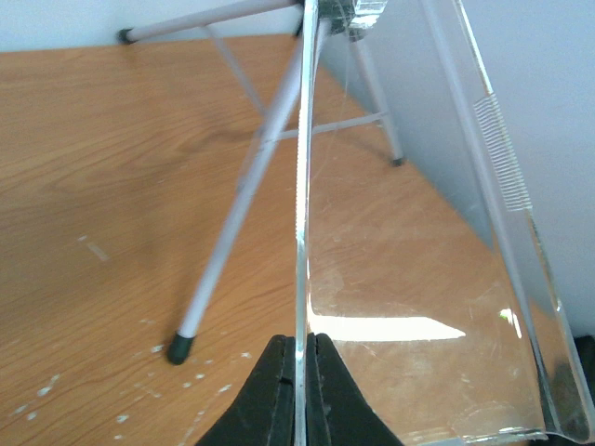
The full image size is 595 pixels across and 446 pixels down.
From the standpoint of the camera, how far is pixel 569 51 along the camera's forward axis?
1.497ft

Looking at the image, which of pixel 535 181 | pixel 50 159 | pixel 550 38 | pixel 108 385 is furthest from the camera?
pixel 535 181

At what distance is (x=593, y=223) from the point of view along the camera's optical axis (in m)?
0.501

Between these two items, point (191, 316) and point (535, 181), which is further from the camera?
point (535, 181)

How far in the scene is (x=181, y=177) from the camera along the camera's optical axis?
41.5cm

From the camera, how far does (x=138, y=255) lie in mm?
349

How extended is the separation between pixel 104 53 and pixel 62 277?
12.43 inches

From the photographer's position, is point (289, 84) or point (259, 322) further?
point (259, 322)

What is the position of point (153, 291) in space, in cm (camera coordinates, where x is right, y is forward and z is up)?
(-13.0, 33.6, -6.2)

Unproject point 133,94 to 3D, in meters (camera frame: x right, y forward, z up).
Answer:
(-0.202, 0.453, 0.163)

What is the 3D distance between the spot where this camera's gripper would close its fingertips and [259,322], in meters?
0.276

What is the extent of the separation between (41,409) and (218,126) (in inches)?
13.92

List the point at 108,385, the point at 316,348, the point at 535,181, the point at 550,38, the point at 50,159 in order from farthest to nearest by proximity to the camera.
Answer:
the point at 535,181
the point at 550,38
the point at 50,159
the point at 108,385
the point at 316,348

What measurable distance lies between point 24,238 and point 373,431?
362 millimetres

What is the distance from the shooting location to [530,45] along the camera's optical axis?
480 millimetres

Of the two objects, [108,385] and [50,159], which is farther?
[50,159]

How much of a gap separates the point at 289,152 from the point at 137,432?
1.208 feet

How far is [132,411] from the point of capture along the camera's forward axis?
281 millimetres

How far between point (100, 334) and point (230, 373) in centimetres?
11.4

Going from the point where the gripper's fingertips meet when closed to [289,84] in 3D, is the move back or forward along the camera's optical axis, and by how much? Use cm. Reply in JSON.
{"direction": "forward", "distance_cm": 20.2}

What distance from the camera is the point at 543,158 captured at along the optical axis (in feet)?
1.689

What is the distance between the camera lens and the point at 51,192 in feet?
1.136

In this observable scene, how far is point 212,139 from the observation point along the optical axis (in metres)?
0.466

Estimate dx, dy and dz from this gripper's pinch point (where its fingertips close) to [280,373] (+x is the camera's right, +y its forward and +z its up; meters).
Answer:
(-0.004, -0.024, 0.006)

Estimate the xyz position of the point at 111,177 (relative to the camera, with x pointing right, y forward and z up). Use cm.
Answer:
(-19.3, 38.0, 5.0)

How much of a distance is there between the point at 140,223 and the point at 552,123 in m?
0.543

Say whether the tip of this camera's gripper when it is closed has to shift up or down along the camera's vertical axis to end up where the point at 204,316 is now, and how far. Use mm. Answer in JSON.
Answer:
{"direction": "down", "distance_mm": 52}
